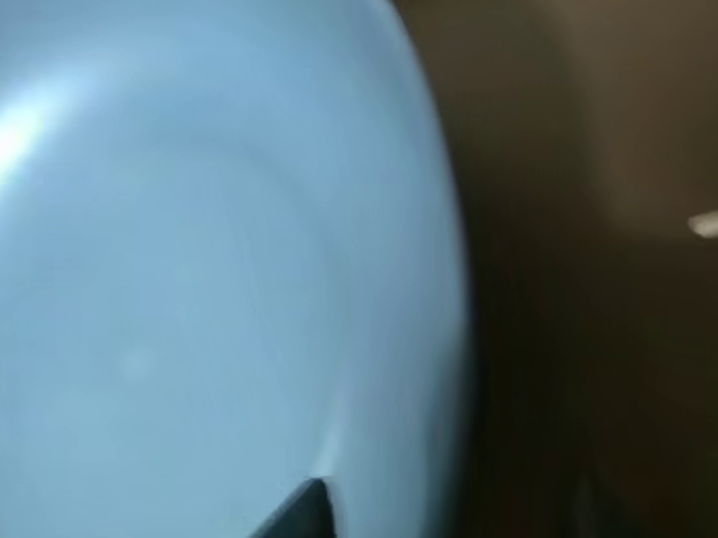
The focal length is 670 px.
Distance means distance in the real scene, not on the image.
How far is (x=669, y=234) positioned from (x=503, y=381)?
4.0 cm

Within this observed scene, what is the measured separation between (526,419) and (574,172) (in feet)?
0.158

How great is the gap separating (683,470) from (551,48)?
0.287 ft

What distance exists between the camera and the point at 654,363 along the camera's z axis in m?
0.110

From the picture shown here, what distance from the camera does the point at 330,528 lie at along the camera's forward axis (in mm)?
87

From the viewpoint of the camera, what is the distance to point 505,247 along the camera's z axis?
13.2cm

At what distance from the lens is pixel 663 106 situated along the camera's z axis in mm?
121

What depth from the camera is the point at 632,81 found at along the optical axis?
4.96 inches

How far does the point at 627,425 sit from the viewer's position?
11.0cm

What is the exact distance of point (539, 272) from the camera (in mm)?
126

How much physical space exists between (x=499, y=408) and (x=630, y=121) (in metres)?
0.060

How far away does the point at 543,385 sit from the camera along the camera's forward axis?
0.393 feet

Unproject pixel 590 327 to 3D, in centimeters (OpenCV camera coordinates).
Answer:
(4.2, 1.1, 11.8)

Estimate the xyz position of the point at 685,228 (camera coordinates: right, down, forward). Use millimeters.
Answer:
(58, -7, 113)

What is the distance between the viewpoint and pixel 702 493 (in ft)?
0.329

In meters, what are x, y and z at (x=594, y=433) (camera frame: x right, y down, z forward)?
(0.041, 0.029, 0.112)

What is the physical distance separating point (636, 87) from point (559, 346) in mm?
52
